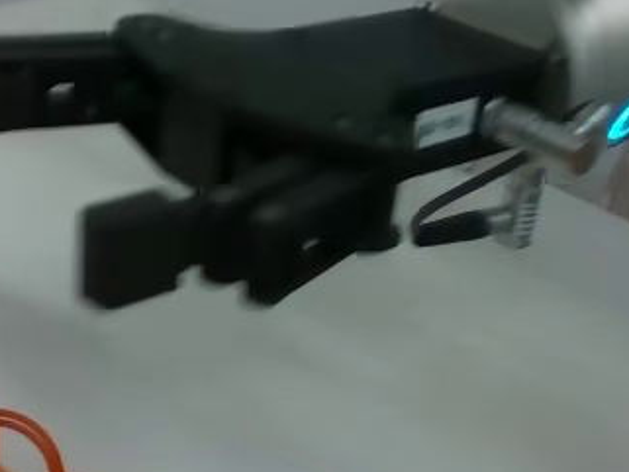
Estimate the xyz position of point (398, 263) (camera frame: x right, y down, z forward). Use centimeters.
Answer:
(4.1, 1.4, 59.3)

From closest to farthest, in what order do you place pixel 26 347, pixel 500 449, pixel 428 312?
pixel 26 347, pixel 500 449, pixel 428 312

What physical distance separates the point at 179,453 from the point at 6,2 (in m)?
0.446

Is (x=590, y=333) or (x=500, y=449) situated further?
(x=590, y=333)

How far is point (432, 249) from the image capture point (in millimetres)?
623

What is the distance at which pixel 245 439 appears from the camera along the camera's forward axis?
404mm

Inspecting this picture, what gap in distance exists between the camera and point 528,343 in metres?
0.560

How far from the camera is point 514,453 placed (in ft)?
1.522

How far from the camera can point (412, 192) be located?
0.685m

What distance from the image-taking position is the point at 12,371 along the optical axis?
391 millimetres

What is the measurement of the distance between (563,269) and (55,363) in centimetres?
34.5

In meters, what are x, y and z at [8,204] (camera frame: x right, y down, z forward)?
(-0.129, -0.014, 0.499)

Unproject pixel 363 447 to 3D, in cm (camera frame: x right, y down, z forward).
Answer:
(1.8, 7.6, 42.8)

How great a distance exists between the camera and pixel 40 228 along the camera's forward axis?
1.605ft

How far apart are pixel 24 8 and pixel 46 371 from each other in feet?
1.335

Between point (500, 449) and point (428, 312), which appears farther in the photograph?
point (428, 312)

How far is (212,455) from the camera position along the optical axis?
15.32 inches

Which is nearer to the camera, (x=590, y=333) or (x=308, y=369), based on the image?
(x=308, y=369)

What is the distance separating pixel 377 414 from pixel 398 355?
55 millimetres

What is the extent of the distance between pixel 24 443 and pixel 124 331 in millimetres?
86

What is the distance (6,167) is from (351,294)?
16.6cm

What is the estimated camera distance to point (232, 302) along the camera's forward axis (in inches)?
19.34

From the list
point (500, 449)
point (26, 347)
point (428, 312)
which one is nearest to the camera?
point (26, 347)
